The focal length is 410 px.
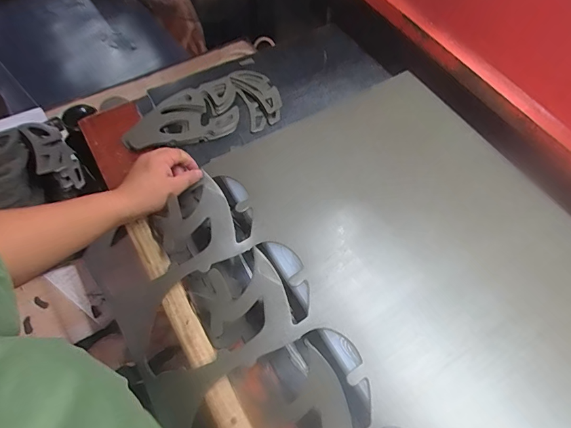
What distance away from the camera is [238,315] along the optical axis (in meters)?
0.473

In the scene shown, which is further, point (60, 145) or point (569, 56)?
point (60, 145)

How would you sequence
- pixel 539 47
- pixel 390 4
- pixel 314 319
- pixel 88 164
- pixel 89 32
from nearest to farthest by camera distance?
pixel 314 319 → pixel 539 47 → pixel 390 4 → pixel 88 164 → pixel 89 32

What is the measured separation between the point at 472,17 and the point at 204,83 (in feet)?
1.370

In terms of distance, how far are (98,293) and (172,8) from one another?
46.44 inches

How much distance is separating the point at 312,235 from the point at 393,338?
15.9cm

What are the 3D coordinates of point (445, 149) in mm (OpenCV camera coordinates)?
(236, -95, 600)

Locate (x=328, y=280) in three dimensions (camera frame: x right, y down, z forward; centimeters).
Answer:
(5.3, 8.1, 49.9)

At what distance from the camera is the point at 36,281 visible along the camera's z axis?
0.803 metres

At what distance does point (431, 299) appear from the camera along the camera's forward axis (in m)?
0.481

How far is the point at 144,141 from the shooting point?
2.089 ft

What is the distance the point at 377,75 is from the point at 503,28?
9.05 inches

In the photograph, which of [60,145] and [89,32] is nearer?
[60,145]

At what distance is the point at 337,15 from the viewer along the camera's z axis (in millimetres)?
835

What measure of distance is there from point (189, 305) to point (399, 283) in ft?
0.842

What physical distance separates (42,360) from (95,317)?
51.8 centimetres

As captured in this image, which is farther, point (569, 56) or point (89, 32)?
point (89, 32)

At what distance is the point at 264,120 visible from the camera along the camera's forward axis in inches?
26.49

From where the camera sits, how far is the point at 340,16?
32.81 inches

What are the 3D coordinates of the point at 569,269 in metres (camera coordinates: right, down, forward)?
(0.350, 0.068, 0.504)

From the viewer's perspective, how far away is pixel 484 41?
0.575 meters

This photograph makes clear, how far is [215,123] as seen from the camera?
0.657 metres

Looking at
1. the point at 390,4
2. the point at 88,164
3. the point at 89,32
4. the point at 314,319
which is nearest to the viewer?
the point at 314,319
